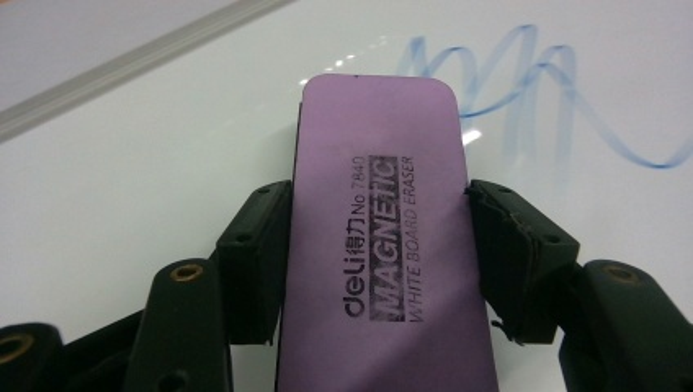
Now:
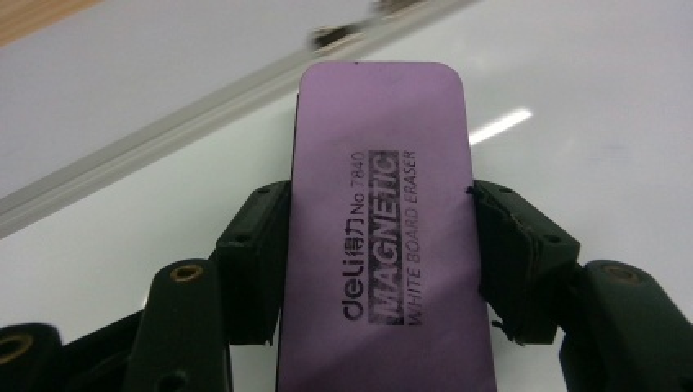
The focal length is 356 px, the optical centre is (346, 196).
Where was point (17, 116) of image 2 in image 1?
[19, 53]
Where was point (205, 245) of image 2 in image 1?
[212, 122]
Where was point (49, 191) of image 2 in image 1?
[62, 100]
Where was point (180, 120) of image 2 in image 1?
[181, 38]
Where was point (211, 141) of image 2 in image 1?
[210, 50]
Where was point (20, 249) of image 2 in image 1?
[37, 145]
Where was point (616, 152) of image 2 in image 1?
[529, 31]
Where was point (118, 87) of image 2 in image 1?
[118, 25]
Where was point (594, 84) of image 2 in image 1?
out of view
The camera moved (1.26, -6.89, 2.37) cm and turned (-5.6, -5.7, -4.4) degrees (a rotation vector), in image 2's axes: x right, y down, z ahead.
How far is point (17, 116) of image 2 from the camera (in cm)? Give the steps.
Same point in image 1: (19, 53)
Lens distortion: small
Corrected for the turn = (19, 53) rotated by (5.6, 5.7, 4.4) degrees = (78, 1)
Disparity in y = 1 - 116 = -115 px
Pixels from centre = 1 - 196 = -195 px
Depth = (focal length × move down - pixels from centre × move ahead) / disparity = (356 × (-6.89) - (-195) × 2.37) / (-115) = (-2452.84 - (-462.15)) / (-115) = -1990.69 / (-115) = 17.3 cm
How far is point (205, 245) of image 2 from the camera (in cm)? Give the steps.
Same point in image 1: (212, 122)
Lens distortion: small
Corrected for the turn = (212, 122) rotated by (5.6, 5.7, 4.4) degrees = (255, 79)
Disparity in y = 79 - 245 = -166 px
Pixels from centre = 79 - 196 = -117 px
Depth = (focal length × move down - pixels from centre × move ahead) / disparity = (356 × (-6.89) - (-117) × 2.37) / (-166) = (-2452.84 - (-277.29)) / (-166) = -2175.55 / (-166) = 13.1 cm
